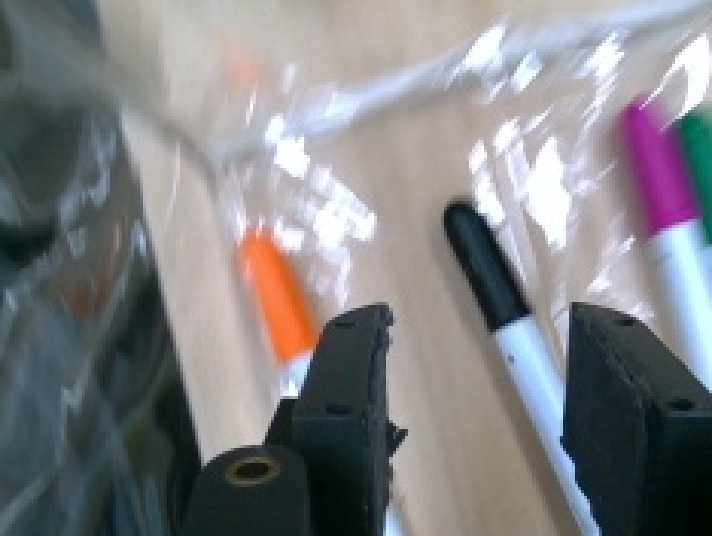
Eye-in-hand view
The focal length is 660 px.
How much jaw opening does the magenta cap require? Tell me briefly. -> 0.016 m or so.
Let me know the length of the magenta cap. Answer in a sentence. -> I'd say 0.045 m.
